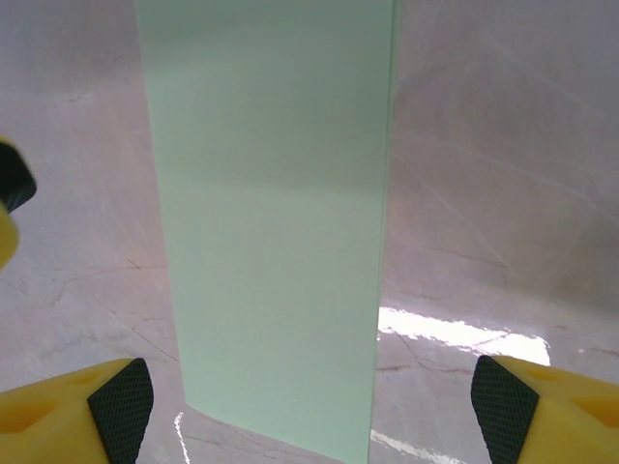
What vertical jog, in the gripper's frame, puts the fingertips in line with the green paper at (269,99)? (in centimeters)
5.7 centimeters up.
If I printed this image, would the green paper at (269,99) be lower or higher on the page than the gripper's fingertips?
Higher.
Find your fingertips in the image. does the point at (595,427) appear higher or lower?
Lower.
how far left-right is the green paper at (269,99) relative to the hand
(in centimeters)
1.4 centimeters to the left.
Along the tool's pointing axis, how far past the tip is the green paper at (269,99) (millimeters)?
66 millimeters.
